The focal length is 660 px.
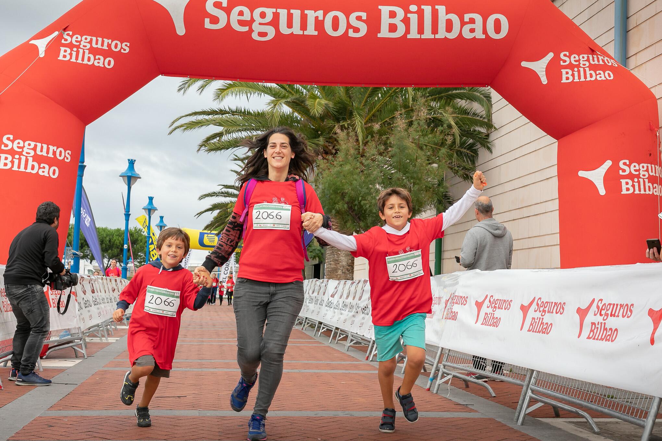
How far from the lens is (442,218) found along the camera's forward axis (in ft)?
16.1

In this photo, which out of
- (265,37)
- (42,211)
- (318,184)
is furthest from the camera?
(318,184)

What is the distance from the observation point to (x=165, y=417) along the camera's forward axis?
5066 millimetres

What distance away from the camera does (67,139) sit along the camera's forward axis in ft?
26.0

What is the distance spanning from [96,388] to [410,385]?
3.51 m

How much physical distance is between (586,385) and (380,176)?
10.7 metres

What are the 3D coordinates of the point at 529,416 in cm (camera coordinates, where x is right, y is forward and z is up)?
(165, 550, -163)

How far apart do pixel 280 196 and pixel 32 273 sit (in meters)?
3.64

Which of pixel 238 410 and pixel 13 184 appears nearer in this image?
pixel 238 410

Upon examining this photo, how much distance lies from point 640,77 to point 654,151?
2688 millimetres

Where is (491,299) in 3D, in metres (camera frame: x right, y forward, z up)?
(1.45, 6.00, -0.71)

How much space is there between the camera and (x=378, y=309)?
15.9 feet

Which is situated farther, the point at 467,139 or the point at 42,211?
the point at 467,139

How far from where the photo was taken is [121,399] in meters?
4.71

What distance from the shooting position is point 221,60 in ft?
27.4

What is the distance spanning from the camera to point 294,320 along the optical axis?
4.35m

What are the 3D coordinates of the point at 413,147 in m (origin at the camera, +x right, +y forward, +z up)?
(1.89, 15.06, 1.67)

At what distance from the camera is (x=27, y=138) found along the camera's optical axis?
296 inches

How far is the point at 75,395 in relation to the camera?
6129 millimetres

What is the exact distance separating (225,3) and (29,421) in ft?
17.4

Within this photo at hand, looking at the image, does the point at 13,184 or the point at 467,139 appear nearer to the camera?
the point at 13,184

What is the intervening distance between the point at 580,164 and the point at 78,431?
6297 millimetres

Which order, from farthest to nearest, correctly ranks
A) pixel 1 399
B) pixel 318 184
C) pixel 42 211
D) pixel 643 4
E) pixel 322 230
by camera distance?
pixel 318 184, pixel 643 4, pixel 42 211, pixel 1 399, pixel 322 230
